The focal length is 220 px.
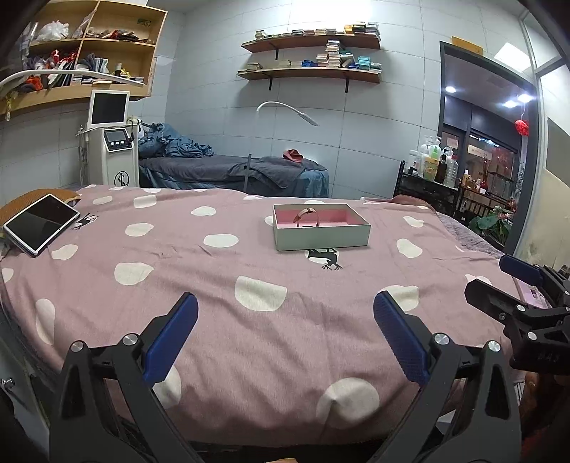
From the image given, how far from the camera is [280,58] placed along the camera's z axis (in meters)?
1.49

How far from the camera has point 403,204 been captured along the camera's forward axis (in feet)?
2.42

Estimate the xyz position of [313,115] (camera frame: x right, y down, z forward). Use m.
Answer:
(0.229, -0.910, 1.559)

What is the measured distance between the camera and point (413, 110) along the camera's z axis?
1.20 metres

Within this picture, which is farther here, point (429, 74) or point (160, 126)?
point (160, 126)

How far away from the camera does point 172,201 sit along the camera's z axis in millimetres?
598

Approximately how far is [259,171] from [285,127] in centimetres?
82.3

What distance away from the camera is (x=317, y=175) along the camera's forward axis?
1273 millimetres

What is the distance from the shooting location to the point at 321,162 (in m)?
1.66

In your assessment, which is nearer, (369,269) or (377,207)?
(369,269)

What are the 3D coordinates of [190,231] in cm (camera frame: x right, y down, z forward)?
(-20.3, 0.3, 44.0)

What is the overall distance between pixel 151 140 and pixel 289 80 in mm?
1318

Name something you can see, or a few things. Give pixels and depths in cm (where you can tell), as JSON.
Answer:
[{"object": "tablet", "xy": [40, 223]}, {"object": "bed", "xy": [278, 342], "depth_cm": 21.4}, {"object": "open grey box", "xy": [321, 237], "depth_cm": 42.8}]

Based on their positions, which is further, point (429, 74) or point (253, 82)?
point (253, 82)

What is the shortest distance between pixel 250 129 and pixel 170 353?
2044 mm

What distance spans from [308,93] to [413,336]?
184.7 cm

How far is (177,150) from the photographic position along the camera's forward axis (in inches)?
67.43

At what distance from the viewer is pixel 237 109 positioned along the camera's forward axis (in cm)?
184.7
